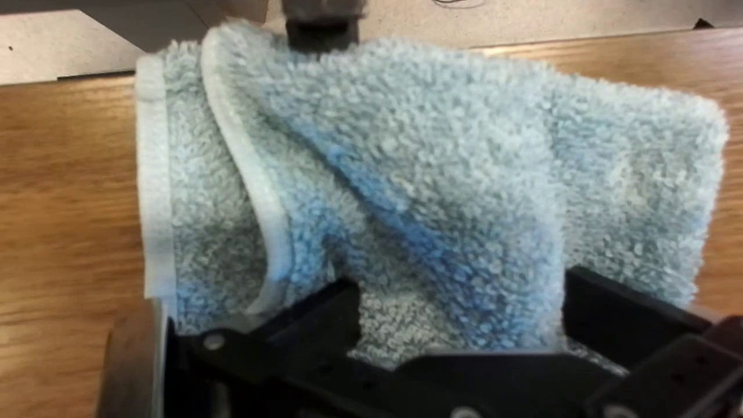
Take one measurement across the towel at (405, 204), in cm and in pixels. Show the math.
Actual size ≈ 17.0 cm
Opposite edges: (138, 162), (700, 252)
Size in pixels = √((700 − 138)² + (252 − 162)²) = 569 px
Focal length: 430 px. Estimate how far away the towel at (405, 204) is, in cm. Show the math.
Depth = focal length × actual size ÷ size in pixels = 430 × 17.0 ÷ 569 = 12.8 cm
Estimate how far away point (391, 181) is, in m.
0.119
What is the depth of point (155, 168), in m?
0.122
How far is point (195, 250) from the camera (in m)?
0.127
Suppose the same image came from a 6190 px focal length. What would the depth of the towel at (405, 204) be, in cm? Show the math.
Depth = focal length × actual size ÷ size in pixels = 6190 × 17.0 ÷ 569 = 184.9 cm
